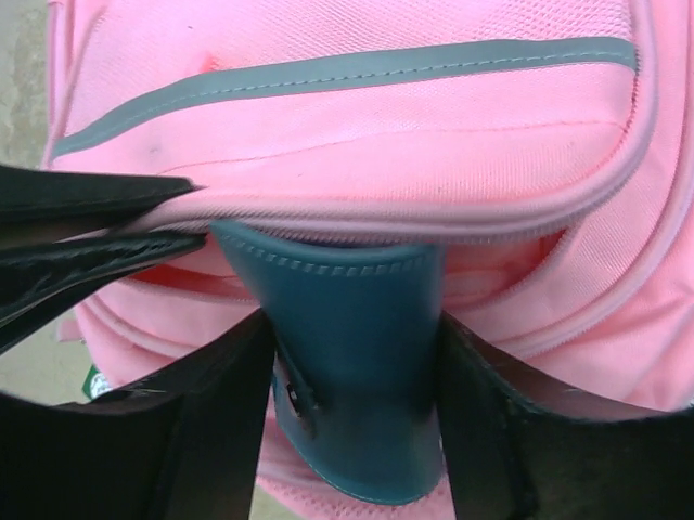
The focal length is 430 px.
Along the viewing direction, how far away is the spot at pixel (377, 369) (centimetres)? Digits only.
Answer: 11.4
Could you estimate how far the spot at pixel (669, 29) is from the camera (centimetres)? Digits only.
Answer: 13.4
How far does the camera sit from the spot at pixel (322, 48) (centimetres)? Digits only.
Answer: 12.1
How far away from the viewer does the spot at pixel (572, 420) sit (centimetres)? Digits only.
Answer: 5.1
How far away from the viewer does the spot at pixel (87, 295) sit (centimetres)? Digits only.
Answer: 11.7
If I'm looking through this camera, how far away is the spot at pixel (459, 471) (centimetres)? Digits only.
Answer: 10.5
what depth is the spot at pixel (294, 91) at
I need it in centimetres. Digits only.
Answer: 11.8
